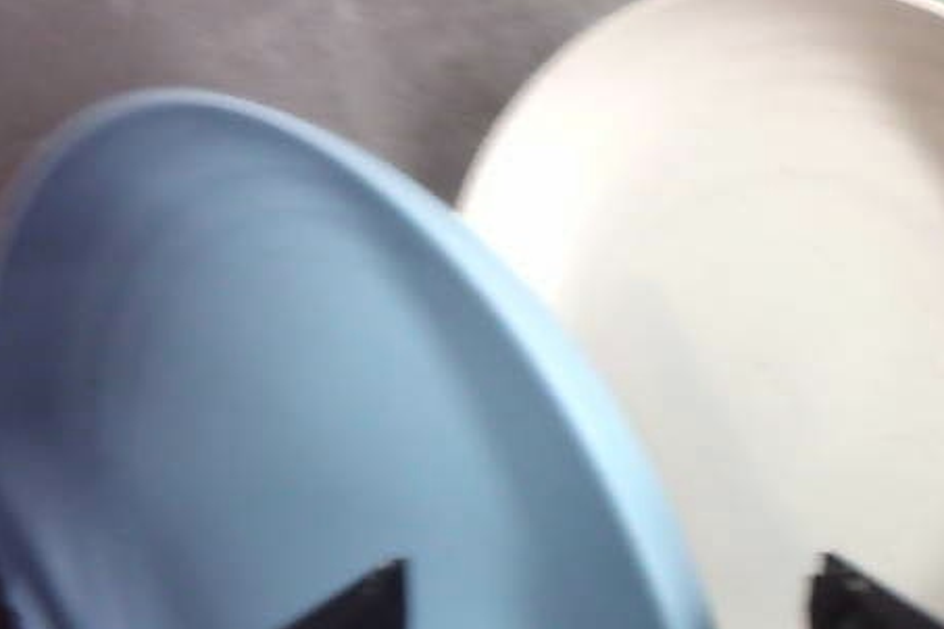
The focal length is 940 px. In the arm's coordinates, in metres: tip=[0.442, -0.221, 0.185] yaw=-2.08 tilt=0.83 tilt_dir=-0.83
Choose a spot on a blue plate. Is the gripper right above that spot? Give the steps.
Blue plate: pixel (244, 417)
Going straight down, the gripper lands at: (610, 588)
Error right in the image ≈ -0.056 m
Error up in the image ≈ 0.044 m
Image right, in the arm's axes = (cos(yaw), sin(yaw)) = (cos(-2.08), sin(-2.08)) = (-0.487, -0.873)
Image up, in the arm's axes = (-sin(yaw), cos(yaw)) = (0.873, -0.487)
Move = error right × image right + error up × image up = -0.056 × (-0.487, -0.873) + 0.044 × (0.873, -0.487) = (0.066, 0.027) m
Goal = tip + move = (0.442, -0.221) + (0.066, 0.027) = (0.508, -0.194) m
Distance to move = √(0.066² + 0.027²) = 0.071 m
Lined up (within 0.02 m)? 0.071 ≥ 0.02, so no
